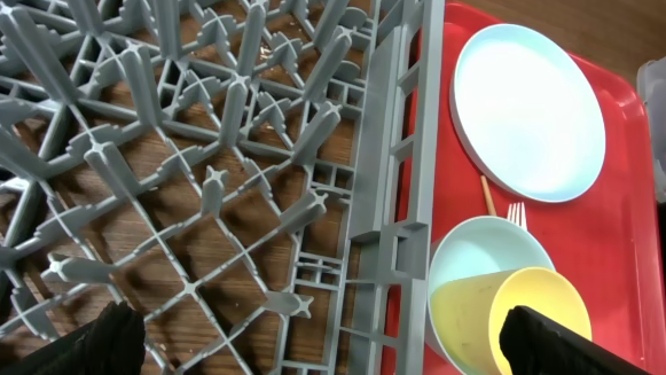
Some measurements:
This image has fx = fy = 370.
The straight-line distance between the yellow cup seen at 472,318 and the point at 618,149 is thirty-three centimetres.
The yellow cup seen at 472,318 sits twenty-two centimetres from the camera.
In the comparison between the point at 326,169 and the point at 255,267, the closer to the camera is the point at 255,267.
Of the point at 618,149 and the point at 33,32, the one nearer the lens is the point at 33,32.
The z-distance from the camera to the point at 158,299 is twenty-three centimetres.
In this image, the depth of the point at 284,356 is roughly twenty-five centimetres.
From the lens, the point at 257,288 is about twenty-six centimetres away.
